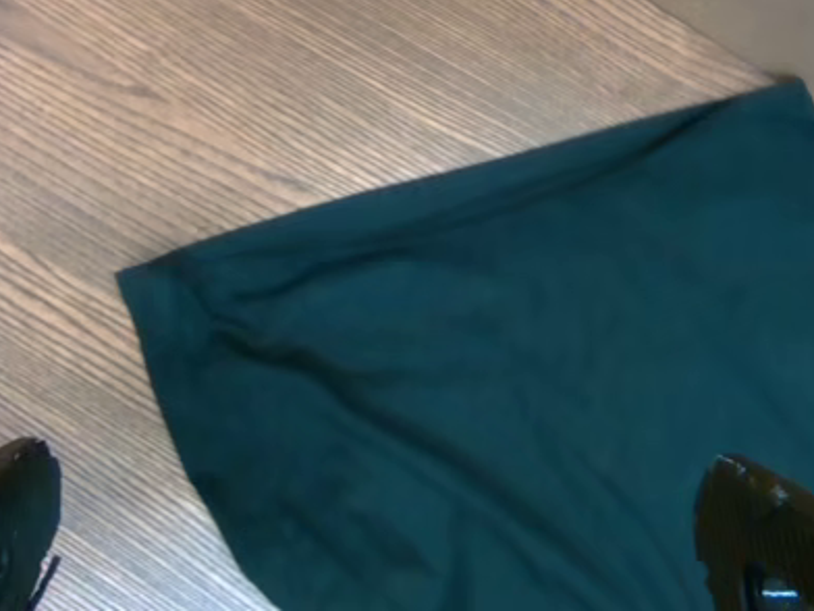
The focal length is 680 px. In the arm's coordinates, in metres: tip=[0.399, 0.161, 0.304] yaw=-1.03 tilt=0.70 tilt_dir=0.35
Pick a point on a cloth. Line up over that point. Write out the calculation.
Cloth: at (466, 358)
Going straight down, the gripper lands at: (295, 415)
Gap right in the image ~ 0.103 m
Gap up in the image ~ 0.035 m
Image right, in the arm's axes = (cos(yaw), sin(yaw)) = (cos(-1.03), sin(-1.03)) = (0.515, -0.857)
Image up, in the arm's axes = (-sin(yaw), cos(yaw)) = (0.857, 0.515)
Move = gap right * image right + gap up * image up = 0.103 * (0.515, -0.857) + 0.035 * (0.857, 0.515) = (0.083, -0.070) m
Goal = tip + move = (0.399, 0.161) + (0.083, -0.070) = (0.482, 0.091) m
Distance to move = sqrt(0.083**2 + (-0.070)**2) = 0.109 m
Lined up to begin with (within 0.02 m)? 0.109 >= 0.02, so no
